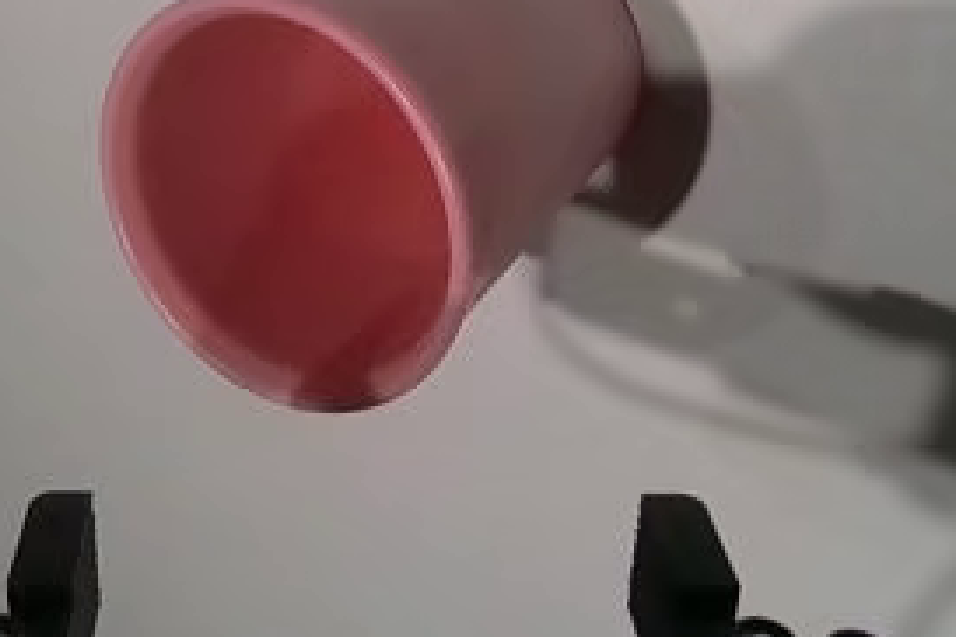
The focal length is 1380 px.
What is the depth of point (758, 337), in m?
0.259
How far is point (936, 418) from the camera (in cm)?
24.3
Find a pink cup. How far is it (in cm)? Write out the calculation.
Location: (348, 145)
Opposite edges: (120, 238), (628, 118)
Apparent size = √((628 − 120)² + (238 − 118)²) = 522 px
True size ≈ 9.2 cm
Distance from the camera = focal length × true size ÷ apparent size = 1380 × 9.2 ÷ 522 = 24.3 cm
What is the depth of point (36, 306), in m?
0.388
